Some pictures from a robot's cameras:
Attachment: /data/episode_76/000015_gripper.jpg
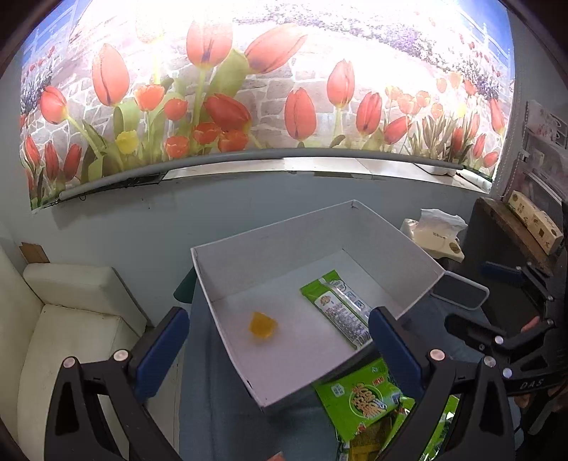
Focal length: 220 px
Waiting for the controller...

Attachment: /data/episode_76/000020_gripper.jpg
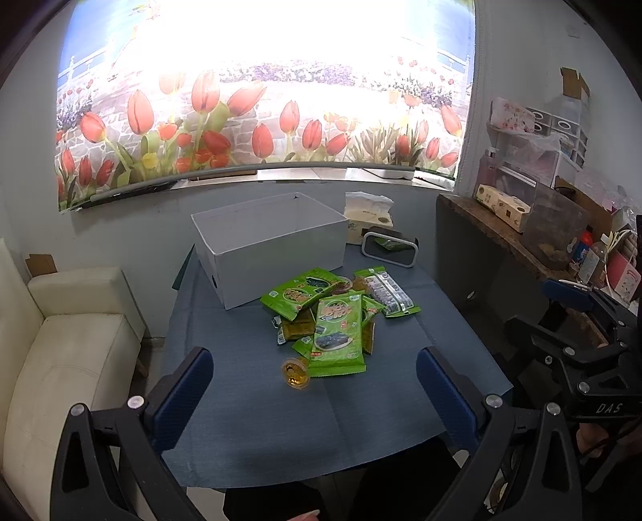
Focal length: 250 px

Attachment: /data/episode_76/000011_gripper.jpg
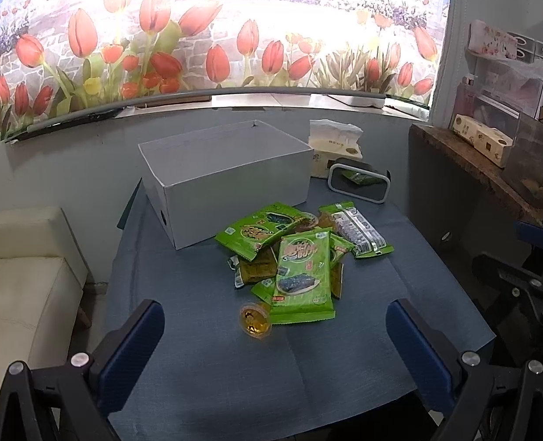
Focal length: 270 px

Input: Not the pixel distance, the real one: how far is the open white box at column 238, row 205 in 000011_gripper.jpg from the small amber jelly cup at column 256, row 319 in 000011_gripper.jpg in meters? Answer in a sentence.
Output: Between the open white box at column 238, row 205 in 000011_gripper.jpg and the small amber jelly cup at column 256, row 319 in 000011_gripper.jpg, the distance is 0.207 metres.
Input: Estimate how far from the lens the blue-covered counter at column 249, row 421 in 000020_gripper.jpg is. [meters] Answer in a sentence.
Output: The depth of the blue-covered counter at column 249, row 421 in 000020_gripper.jpg is 0.273 metres.
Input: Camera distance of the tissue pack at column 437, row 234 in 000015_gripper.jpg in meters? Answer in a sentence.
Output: The camera depth at the tissue pack at column 437, row 234 in 000015_gripper.jpg is 0.358 metres.
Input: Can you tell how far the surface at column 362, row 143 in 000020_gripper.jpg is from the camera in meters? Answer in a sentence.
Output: The z-distance from the camera to the surface at column 362, row 143 in 000020_gripper.jpg is 0.685 metres.
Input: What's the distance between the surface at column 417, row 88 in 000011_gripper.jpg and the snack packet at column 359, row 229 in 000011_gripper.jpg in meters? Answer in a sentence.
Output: The 3D distance between the surface at column 417, row 88 in 000011_gripper.jpg and the snack packet at column 359, row 229 in 000011_gripper.jpg comes to 0.662 metres.
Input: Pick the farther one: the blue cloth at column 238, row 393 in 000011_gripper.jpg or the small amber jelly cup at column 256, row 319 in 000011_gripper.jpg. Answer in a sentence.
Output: Between the small amber jelly cup at column 256, row 319 in 000011_gripper.jpg and the blue cloth at column 238, row 393 in 000011_gripper.jpg, the one that lies farther from the camera is the small amber jelly cup.
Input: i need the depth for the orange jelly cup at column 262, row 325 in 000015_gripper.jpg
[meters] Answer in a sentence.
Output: The orange jelly cup at column 262, row 325 in 000015_gripper.jpg has a depth from the camera of 0.288 metres.
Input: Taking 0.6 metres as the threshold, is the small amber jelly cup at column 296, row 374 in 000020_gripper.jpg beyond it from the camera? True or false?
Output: false
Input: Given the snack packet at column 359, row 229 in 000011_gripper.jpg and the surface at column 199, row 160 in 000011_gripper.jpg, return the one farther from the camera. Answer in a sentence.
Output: Of the pair the snack packet at column 359, row 229 in 000011_gripper.jpg and the surface at column 199, row 160 in 000011_gripper.jpg, the one farther out is the surface at column 199, row 160 in 000011_gripper.jpg.
